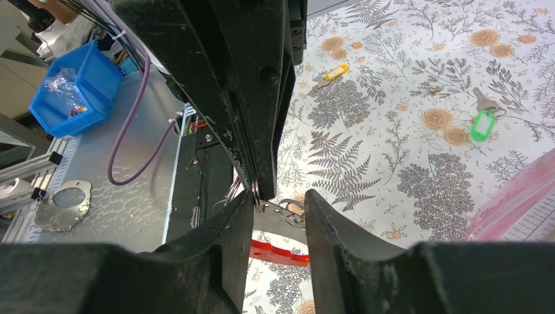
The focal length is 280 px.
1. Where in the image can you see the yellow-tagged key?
<334, 72>
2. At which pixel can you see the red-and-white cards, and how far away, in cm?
no red-and-white cards in this image
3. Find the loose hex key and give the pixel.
no loose hex key in view
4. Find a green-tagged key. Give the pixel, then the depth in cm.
<483, 124>, 38.3 cm
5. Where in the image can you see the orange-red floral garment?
no orange-red floral garment in view
